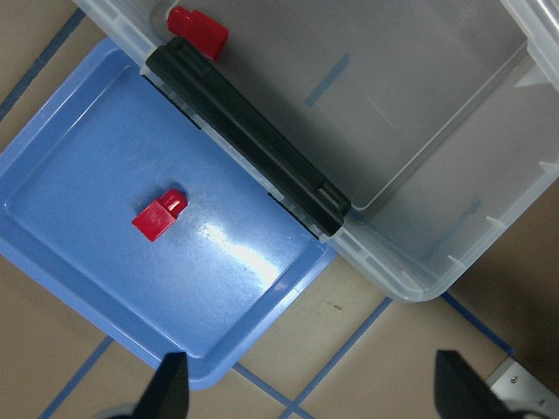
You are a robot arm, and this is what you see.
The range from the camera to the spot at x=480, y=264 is 515 mm.
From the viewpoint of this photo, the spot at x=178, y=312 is 482 mm away.
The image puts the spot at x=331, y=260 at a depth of 465 mm.
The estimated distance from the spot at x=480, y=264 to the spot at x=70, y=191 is 500 mm.
